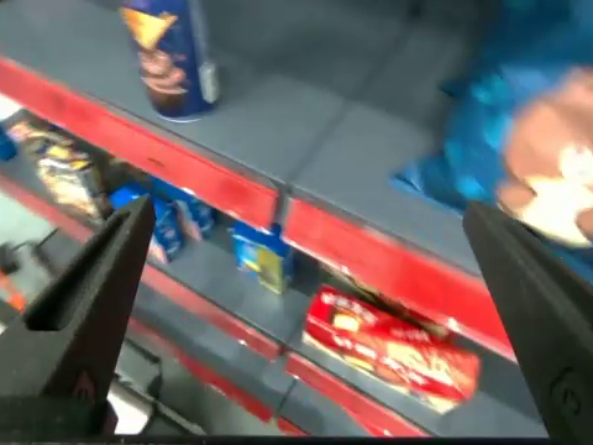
### Checking: how far is the can at pixel (172, 56) from my camera right now (m)? Number only.
0.312

### i need the depth for the red packet at pixel (391, 347)
Use m. Number only.
0.561

### Pick the nearer of the bag at pixel (583, 136) and point (507, 36).
bag at pixel (583, 136)

